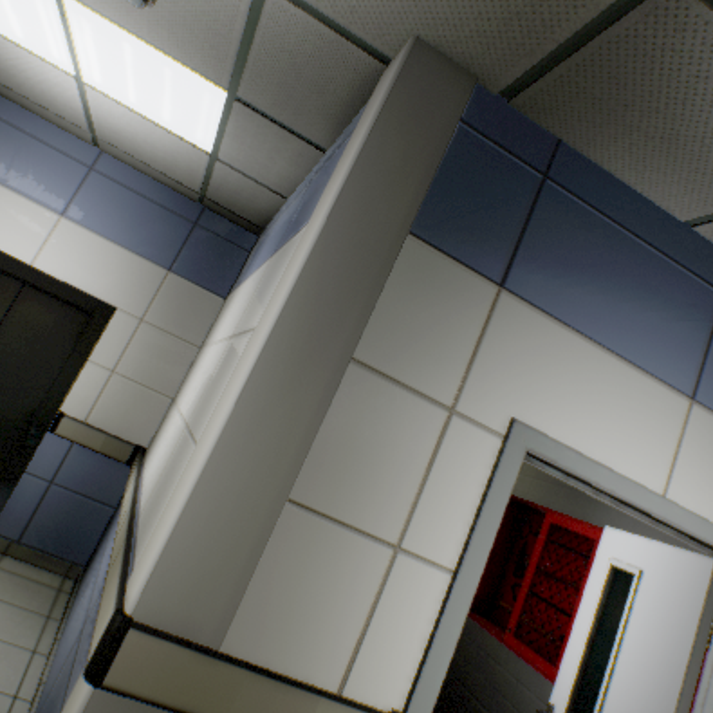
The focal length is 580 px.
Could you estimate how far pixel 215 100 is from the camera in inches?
124

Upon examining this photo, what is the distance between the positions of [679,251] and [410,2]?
1528mm

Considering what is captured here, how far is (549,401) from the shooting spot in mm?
2235

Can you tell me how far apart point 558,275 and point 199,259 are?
3.73 meters

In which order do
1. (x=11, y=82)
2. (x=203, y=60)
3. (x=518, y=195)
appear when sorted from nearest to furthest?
(x=518, y=195) → (x=203, y=60) → (x=11, y=82)

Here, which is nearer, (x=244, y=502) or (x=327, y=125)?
(x=244, y=502)

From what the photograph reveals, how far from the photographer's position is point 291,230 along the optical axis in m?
2.89

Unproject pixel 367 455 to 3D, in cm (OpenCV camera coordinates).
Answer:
(3, 32, 199)

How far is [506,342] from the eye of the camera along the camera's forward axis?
218 centimetres

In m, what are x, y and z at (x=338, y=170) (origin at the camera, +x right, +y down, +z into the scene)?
(-0.07, -0.71, 2.13)

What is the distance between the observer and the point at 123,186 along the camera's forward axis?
4.97m

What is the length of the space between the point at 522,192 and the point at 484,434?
94 cm

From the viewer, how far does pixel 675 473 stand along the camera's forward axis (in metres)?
2.43

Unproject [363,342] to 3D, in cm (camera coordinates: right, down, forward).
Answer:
(2, -6, 199)

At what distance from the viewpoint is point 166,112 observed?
359 centimetres

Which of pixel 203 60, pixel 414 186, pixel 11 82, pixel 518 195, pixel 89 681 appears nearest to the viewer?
pixel 89 681

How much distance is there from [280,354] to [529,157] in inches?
49.7

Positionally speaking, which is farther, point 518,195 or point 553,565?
point 553,565

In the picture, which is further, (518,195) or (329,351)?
(518,195)

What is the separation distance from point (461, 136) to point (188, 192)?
348 cm

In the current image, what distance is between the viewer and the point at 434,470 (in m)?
2.07

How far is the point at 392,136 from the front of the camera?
6.57 ft

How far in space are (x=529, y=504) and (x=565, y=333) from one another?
310 centimetres
